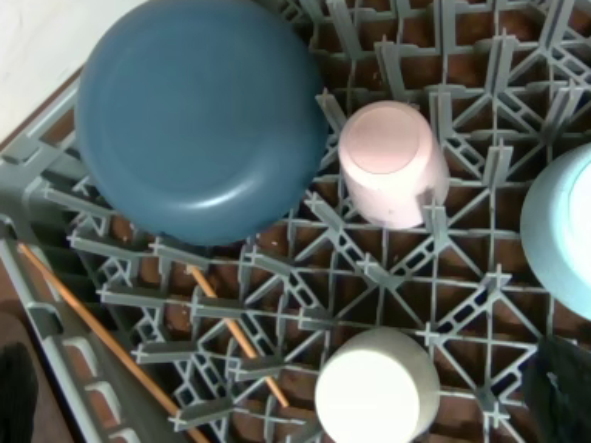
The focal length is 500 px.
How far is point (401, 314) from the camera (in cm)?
36.7
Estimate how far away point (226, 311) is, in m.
0.393
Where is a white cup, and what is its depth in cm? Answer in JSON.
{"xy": [378, 380], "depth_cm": 27.3}
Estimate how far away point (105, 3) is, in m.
0.523
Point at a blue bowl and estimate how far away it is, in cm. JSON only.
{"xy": [201, 122], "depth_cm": 35.1}
